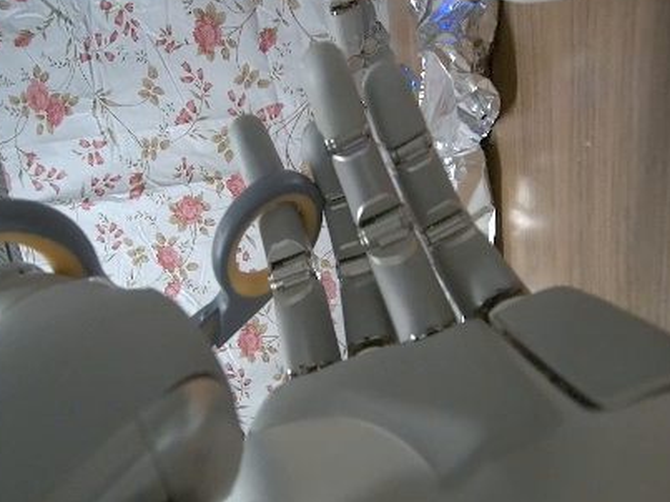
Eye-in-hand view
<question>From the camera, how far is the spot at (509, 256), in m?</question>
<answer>0.316 m</answer>
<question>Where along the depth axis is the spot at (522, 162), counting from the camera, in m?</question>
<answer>0.278 m</answer>
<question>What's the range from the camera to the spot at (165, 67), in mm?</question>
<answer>736 mm</answer>
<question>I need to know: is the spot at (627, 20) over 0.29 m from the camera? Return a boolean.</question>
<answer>false</answer>
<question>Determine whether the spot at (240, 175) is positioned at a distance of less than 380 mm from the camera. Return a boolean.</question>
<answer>false</answer>
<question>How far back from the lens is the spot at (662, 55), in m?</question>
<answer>0.161 m</answer>
